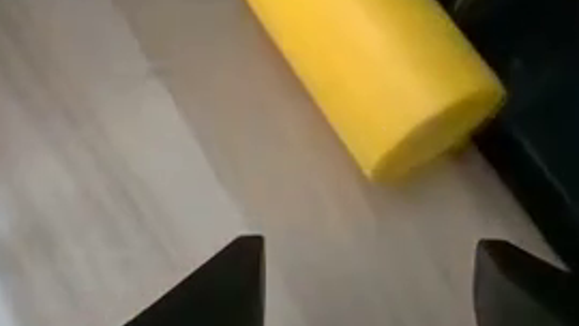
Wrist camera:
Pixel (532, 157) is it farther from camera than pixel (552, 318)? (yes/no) yes
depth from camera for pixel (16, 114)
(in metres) approx. 0.15 meters
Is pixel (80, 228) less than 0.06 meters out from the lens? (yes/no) no
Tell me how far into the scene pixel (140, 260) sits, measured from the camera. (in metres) approx. 0.14 meters
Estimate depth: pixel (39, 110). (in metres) approx. 0.15 meters
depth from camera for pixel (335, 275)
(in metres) approx. 0.14 meters
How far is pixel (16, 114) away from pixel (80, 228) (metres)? approx. 0.03 meters
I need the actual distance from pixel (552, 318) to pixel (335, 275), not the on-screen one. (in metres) approx. 0.06 meters
